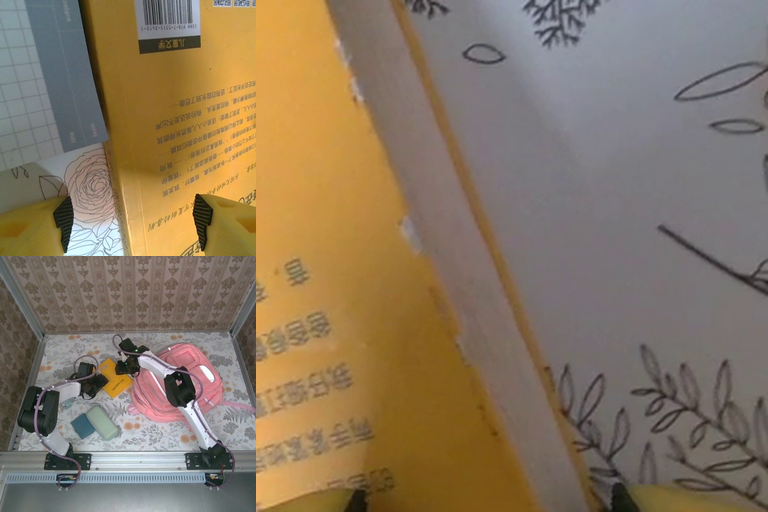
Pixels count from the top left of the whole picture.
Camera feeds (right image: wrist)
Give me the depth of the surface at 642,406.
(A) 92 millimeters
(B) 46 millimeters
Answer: (A)
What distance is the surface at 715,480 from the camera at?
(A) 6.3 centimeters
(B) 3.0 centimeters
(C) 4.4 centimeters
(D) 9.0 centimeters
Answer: (D)
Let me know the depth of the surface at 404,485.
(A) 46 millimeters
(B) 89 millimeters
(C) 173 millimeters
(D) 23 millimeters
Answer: (B)
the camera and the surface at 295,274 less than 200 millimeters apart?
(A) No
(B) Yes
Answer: (B)
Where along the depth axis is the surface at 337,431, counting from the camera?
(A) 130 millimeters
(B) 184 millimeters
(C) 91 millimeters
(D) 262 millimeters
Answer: (C)
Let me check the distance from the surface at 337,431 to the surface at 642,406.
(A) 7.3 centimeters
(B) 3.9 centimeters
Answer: (B)
